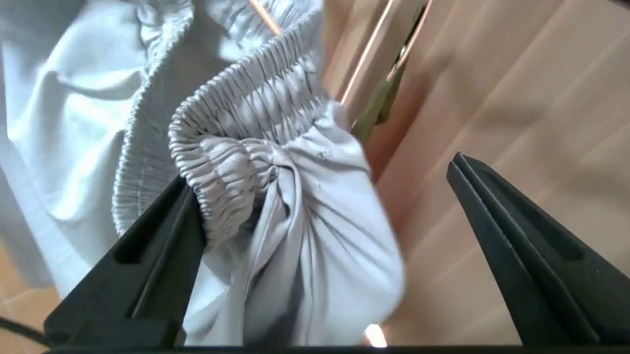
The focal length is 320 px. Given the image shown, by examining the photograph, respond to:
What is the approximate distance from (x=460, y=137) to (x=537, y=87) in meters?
0.155

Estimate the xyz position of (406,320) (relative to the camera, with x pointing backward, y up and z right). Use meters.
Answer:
(-0.988, -0.440, 0.294)

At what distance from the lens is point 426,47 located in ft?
1.973

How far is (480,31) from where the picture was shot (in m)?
0.535

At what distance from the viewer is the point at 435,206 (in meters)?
0.752

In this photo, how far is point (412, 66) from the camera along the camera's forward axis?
0.636m

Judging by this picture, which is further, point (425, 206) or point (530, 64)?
point (425, 206)

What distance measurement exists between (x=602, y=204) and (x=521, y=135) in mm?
171

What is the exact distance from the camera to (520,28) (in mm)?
501

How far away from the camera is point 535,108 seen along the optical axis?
21.13 inches

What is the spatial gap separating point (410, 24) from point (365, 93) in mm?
180

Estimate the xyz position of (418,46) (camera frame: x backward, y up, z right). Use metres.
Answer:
(-0.611, 0.245, 0.206)

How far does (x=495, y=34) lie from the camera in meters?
0.525

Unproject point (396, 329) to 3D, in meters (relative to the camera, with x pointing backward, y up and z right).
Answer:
(-1.035, -0.492, 0.277)

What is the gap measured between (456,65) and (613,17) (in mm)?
208

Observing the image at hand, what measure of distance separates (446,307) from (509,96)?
57.2 cm

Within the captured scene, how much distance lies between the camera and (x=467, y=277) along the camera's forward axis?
777mm

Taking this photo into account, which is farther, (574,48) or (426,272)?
(426,272)

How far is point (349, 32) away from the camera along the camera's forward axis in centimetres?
69.2

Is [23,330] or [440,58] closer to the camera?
[440,58]

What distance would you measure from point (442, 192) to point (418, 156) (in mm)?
96
